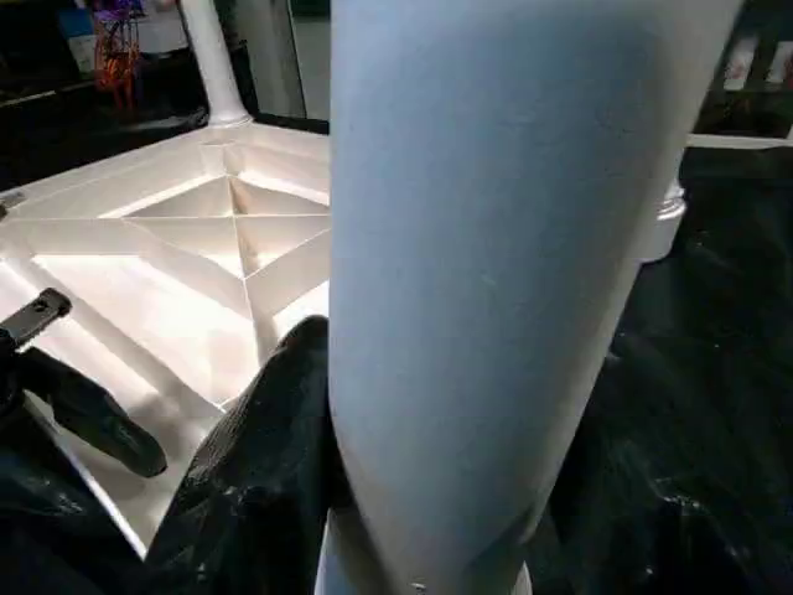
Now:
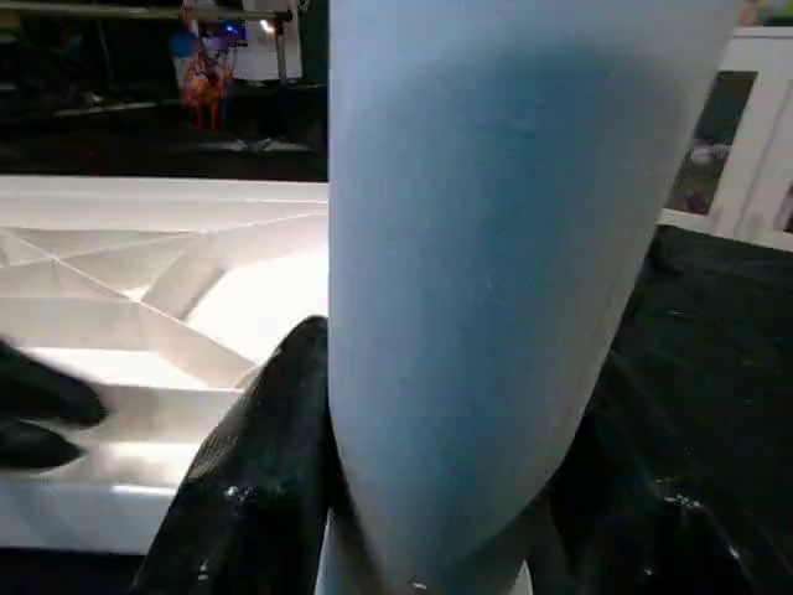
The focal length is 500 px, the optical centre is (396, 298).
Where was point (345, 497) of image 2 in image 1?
on the gripper
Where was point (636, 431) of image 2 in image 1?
on the gripper
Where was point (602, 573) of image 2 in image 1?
on the gripper
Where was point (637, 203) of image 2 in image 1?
on the gripper
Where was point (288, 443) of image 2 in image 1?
on the gripper
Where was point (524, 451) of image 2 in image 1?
on the gripper
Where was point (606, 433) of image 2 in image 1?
on the gripper
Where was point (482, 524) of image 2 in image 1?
on the gripper
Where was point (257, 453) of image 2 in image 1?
on the gripper
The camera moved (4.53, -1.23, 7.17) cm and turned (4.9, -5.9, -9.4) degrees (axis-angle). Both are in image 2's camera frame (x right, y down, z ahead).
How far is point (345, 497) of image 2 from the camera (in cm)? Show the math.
Same point in image 1: it moves with the camera, so can't triangulate
Estimated depth ~ 8.2 cm
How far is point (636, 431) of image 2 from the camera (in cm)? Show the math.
Same point in image 1: it moves with the camera, so can't triangulate
Estimated depth ~ 7.1 cm
